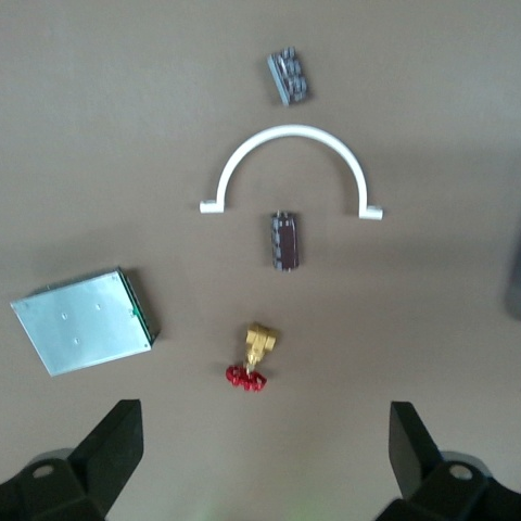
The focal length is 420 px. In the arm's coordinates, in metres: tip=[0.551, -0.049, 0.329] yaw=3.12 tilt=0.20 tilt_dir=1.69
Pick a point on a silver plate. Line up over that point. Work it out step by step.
Silver plate: pixel (84, 319)
Spot straight below the gripper: (274, 243)
Error right in the picture ~ -0.216 m
Error up in the picture ~ -0.082 m
Picture right, in the arm's axes = (cos(yaw), sin(yaw)) = (cos(3.12), sin(3.12)) = (-1.000, 0.022)
Picture up, in the arm's axes = (-sin(yaw), cos(yaw)) = (-0.022, -1.000)
Move = error right * picture right + error up * picture up = -0.216 * (-1.000, 0.022) + (-0.082) * (-0.022, -1.000) = (0.218, 0.077) m
Target = tip + move = (0.551, -0.049) + (0.218, 0.077) = (0.769, 0.028) m
Length of the move = sqrt(0.218**2 + 0.077**2) = 0.231 m
Lined up already (within 0.02 m)? 0.231 >= 0.02, so no
